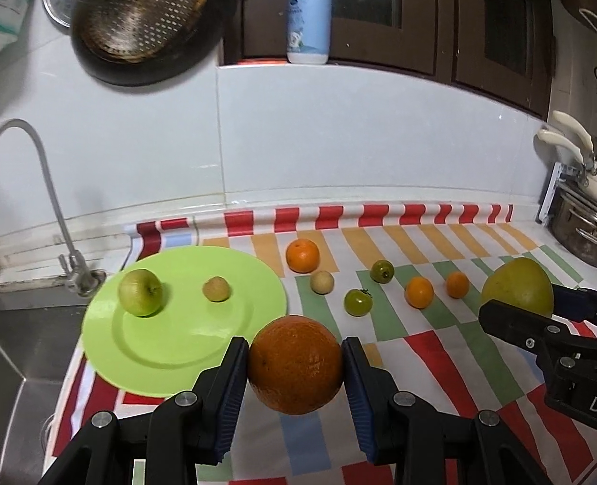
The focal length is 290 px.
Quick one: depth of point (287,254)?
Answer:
34.9 centimeters
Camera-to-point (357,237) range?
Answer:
43.3 centimeters
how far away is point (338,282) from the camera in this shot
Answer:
34.0 centimeters
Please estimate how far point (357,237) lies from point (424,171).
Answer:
17.3 centimeters
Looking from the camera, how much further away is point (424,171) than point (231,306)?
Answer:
16.4 centimeters
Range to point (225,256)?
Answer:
35.3 centimeters
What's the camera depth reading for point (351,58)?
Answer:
40.3 centimeters
